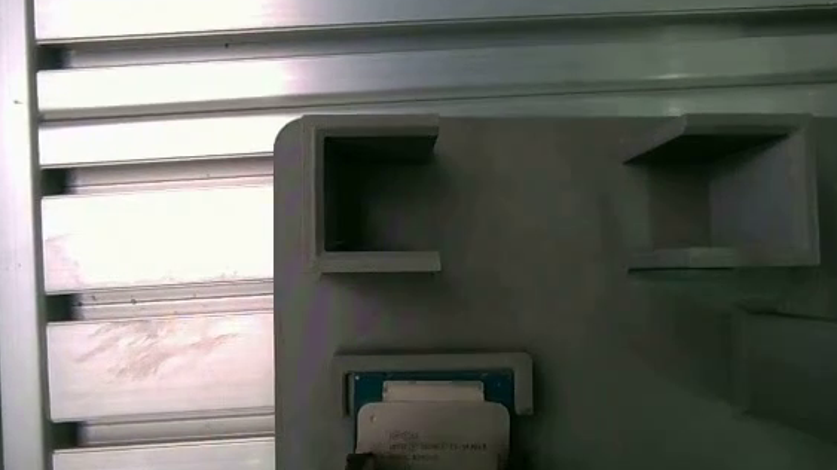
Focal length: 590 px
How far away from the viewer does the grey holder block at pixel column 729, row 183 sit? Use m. Maybe 0.171m.
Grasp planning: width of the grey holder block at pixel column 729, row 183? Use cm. That'd be about 4.8cm.
